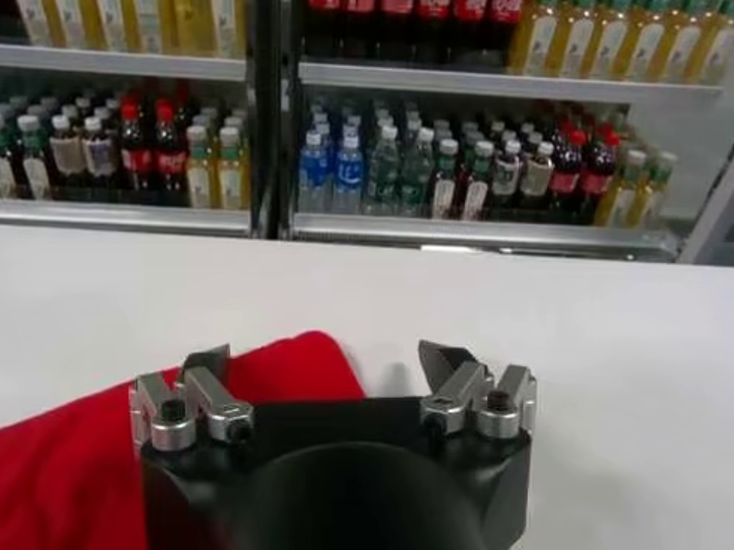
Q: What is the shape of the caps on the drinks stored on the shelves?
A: Round, like short cylinders
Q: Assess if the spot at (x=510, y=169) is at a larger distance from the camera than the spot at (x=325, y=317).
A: yes
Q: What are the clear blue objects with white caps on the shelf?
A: Bottles of water
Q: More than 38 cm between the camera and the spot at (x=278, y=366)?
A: no
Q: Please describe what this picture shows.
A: A black and silver gripper is held over a white surface with a red cloth on it, in front of shelves stocked with bottled drinks.
